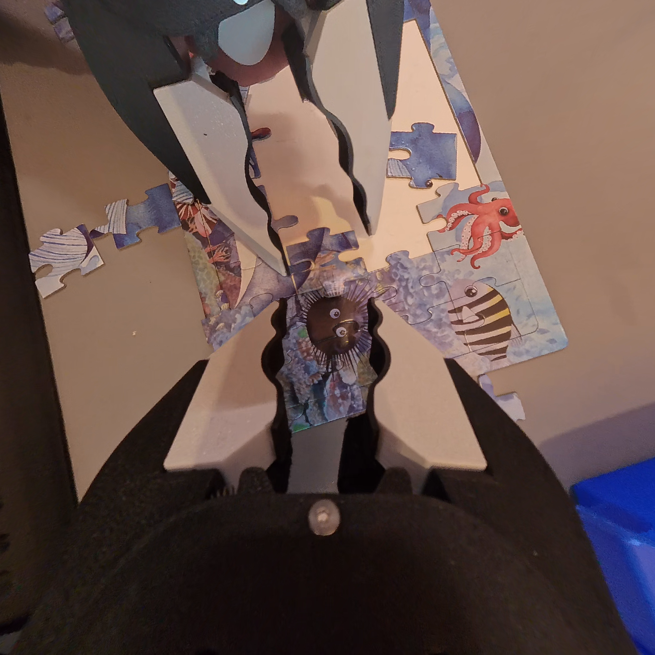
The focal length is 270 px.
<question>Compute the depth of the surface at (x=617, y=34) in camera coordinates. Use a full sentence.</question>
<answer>The surface at (x=617, y=34) appears at a camera distance of 193 mm.</answer>
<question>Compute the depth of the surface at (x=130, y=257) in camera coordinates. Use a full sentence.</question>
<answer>The surface at (x=130, y=257) appears at a camera distance of 188 mm.</answer>
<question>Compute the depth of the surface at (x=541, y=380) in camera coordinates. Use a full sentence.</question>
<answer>The surface at (x=541, y=380) appears at a camera distance of 170 mm.</answer>
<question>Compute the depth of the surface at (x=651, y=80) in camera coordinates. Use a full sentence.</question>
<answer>The surface at (x=651, y=80) appears at a camera distance of 188 mm.</answer>
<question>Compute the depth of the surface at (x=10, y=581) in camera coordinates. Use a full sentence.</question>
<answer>The surface at (x=10, y=581) appears at a camera distance of 150 mm.</answer>
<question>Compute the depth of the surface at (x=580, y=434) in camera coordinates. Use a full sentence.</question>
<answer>The surface at (x=580, y=434) appears at a camera distance of 166 mm.</answer>
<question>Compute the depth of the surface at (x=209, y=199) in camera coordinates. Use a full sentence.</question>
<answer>Relative to the camera, the surface at (x=209, y=199) sits at a depth of 122 mm.</answer>
